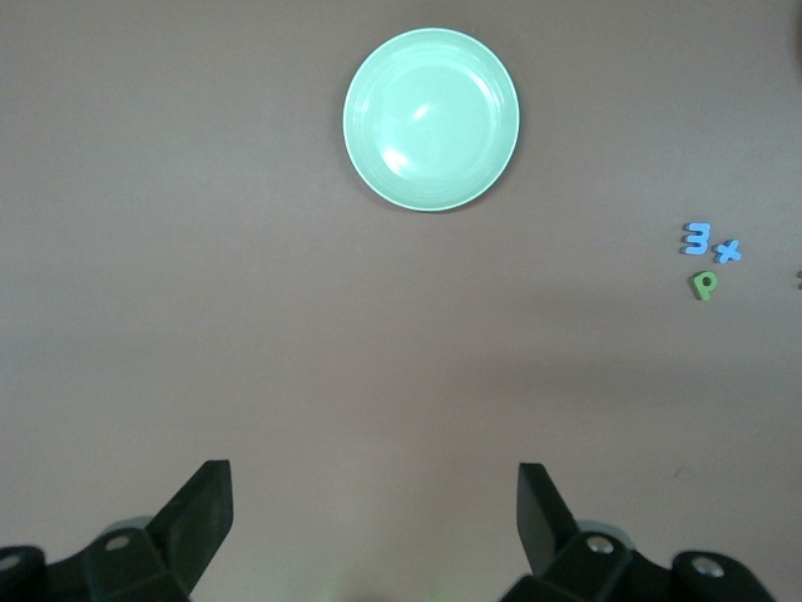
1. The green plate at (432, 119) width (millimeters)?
200
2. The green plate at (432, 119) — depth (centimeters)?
56.7
